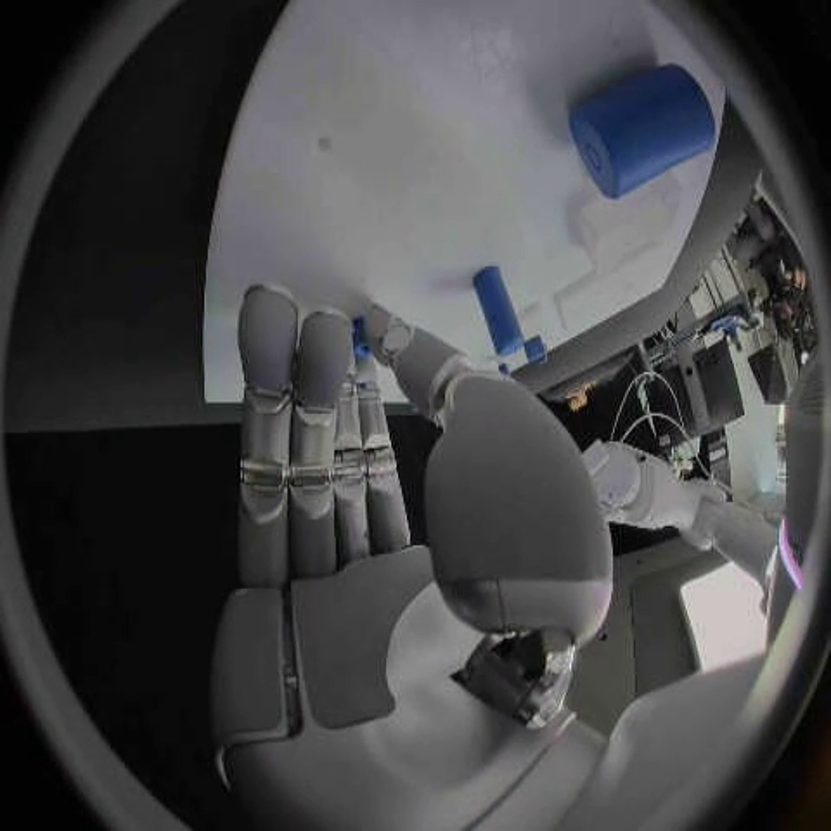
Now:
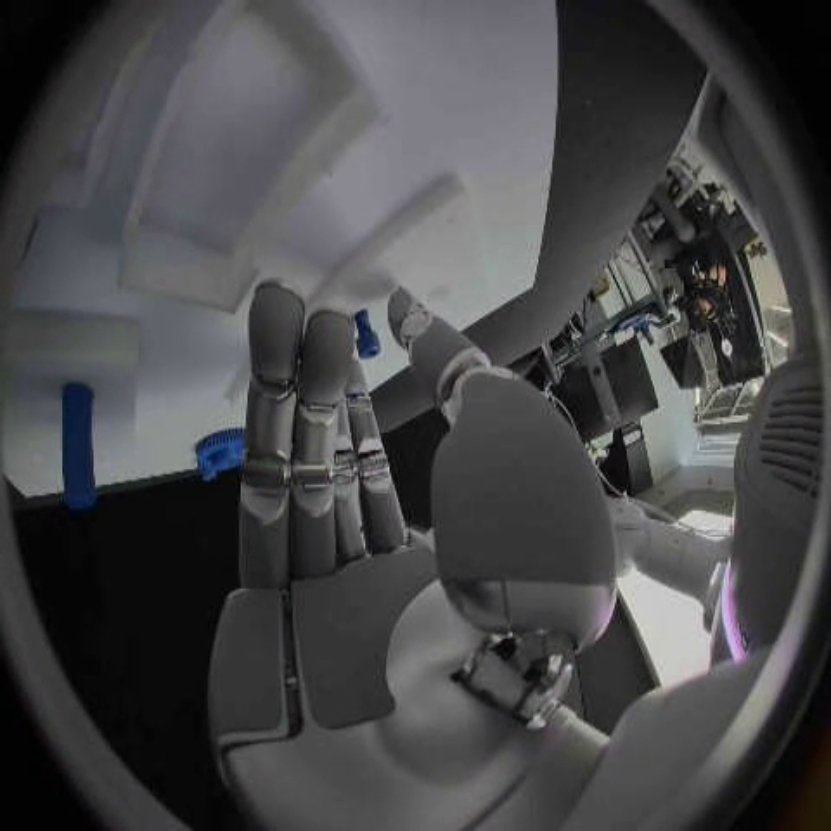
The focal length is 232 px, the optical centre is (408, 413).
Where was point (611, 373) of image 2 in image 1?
[703, 374]
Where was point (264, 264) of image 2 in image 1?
[587, 255]
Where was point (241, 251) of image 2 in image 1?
[586, 247]
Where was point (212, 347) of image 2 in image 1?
[531, 289]
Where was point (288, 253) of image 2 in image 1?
[596, 254]
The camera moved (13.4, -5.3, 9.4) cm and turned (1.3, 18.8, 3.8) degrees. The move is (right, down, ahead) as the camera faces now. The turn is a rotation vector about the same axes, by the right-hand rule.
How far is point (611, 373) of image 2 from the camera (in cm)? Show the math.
In image 1: (703, 374)
Lens distortion: too large to triangulate
Depth by eye ≈ 82.4 cm
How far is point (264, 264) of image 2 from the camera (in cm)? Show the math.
In image 1: (587, 255)
Lens distortion: too large to triangulate
Depth by eye ≈ 7.1 cm
